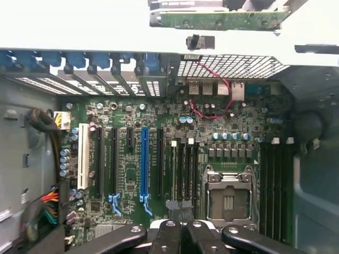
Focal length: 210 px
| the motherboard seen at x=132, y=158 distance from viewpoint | 0.287 metres |
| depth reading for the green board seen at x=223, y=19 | 0.243 metres |
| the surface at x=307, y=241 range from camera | 0.263 metres |
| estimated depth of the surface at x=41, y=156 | 0.254 metres |
